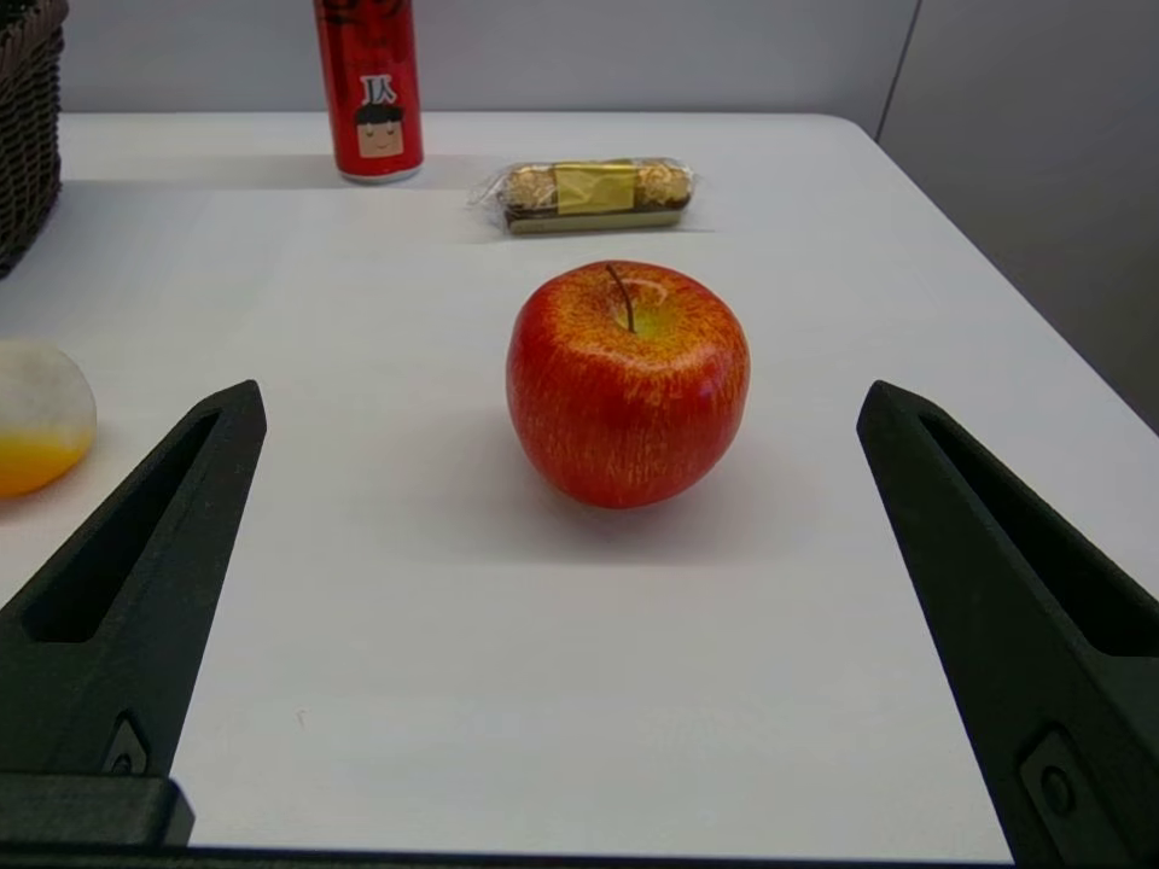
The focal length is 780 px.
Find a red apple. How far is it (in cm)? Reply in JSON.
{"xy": [627, 380], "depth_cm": 23.7}
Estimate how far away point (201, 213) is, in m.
0.483
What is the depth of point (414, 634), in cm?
25.6
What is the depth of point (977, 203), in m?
0.615
